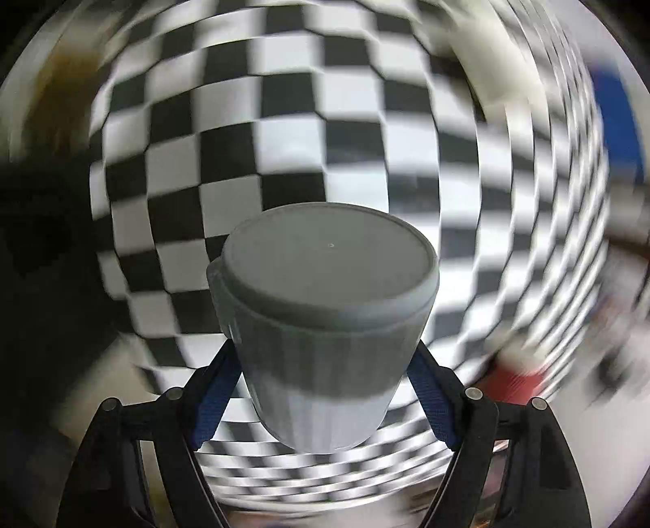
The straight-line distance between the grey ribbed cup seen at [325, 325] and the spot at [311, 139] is 6.0in.
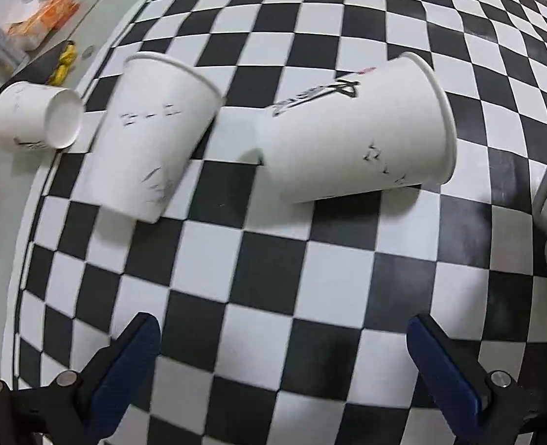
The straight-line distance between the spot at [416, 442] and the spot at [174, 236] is 7.7in.
